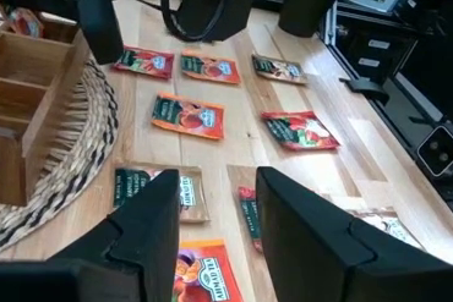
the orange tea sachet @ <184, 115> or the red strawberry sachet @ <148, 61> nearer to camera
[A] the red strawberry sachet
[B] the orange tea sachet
B
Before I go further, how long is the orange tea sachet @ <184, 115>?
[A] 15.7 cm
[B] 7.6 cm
B
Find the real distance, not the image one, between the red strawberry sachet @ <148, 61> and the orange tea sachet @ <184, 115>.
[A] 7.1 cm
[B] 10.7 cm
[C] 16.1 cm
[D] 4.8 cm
B
